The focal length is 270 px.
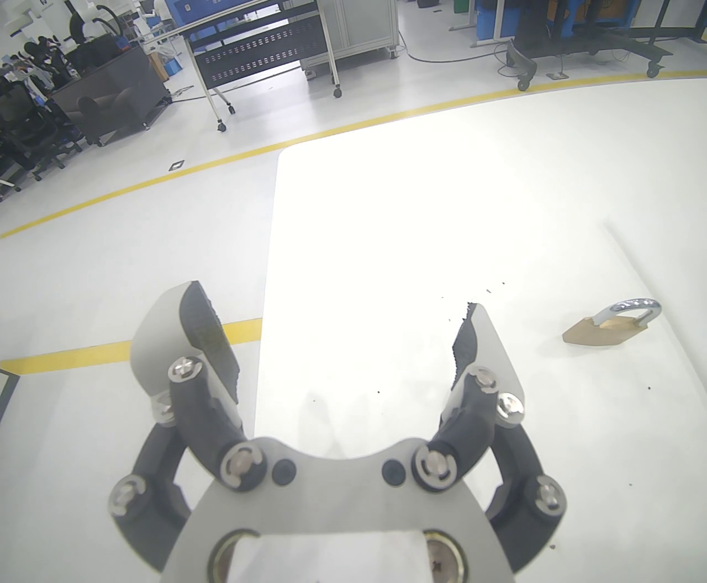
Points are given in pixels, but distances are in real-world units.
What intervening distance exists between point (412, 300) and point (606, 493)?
0.633ft

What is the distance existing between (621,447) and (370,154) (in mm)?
424

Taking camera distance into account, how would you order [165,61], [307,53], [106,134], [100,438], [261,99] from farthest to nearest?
[165,61]
[106,134]
[261,99]
[307,53]
[100,438]

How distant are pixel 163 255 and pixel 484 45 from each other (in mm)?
3296

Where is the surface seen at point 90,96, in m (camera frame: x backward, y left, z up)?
(-2.789, 2.970, 2.290)

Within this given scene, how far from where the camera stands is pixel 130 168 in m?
2.431

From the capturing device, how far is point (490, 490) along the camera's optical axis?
0.157m

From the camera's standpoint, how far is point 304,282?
0.960 feet

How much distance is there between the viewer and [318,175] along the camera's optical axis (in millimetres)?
394

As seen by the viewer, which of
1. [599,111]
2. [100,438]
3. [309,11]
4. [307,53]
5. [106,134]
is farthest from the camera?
[106,134]

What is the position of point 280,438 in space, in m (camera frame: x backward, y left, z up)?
(-0.213, 0.052, -0.120)

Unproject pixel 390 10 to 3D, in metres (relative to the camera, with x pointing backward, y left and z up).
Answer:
(-2.239, -0.429, 2.571)

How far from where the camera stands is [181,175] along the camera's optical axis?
208.4 centimetres

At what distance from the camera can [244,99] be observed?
278.6cm

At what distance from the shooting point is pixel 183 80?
13.207ft

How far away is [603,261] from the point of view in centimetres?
23.8

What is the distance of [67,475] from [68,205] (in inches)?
101.74

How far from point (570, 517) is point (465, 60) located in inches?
123.33

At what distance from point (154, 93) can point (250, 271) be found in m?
3.724

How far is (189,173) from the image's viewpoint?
2.061 meters

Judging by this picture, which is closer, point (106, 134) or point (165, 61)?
point (106, 134)

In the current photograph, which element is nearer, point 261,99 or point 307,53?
point 307,53

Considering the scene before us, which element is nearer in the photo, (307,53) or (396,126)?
(396,126)
